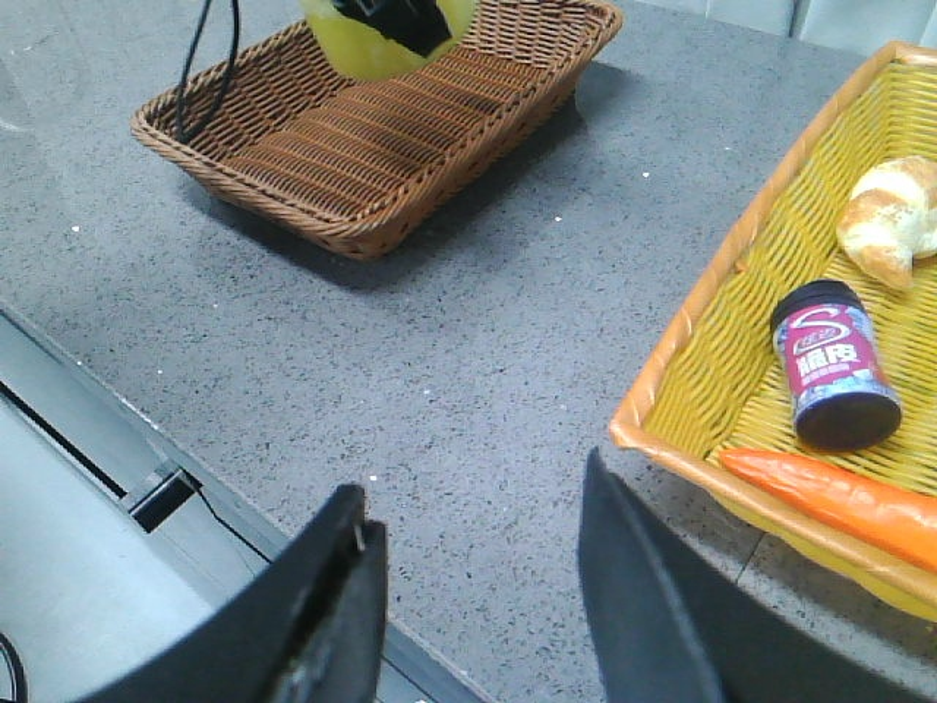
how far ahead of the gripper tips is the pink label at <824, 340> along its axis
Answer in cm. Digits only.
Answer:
24.1
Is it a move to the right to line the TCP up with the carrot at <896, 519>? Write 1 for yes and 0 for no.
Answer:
1
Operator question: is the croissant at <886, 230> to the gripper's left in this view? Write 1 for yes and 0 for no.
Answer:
0
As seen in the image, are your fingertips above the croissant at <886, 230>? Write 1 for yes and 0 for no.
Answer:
0
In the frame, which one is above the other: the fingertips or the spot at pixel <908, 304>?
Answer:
the spot at pixel <908, 304>
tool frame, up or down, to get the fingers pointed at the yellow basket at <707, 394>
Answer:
down
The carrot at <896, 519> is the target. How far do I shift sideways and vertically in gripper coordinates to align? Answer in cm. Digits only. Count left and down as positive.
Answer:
-18.0, 11.2
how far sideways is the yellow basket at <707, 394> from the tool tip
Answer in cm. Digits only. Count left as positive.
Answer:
-11.9
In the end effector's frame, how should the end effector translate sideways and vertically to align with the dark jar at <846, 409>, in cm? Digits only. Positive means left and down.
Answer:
-17.5, 8.2
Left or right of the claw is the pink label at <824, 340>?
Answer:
right
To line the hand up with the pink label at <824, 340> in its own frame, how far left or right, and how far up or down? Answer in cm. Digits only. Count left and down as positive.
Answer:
-17.4, 5.9
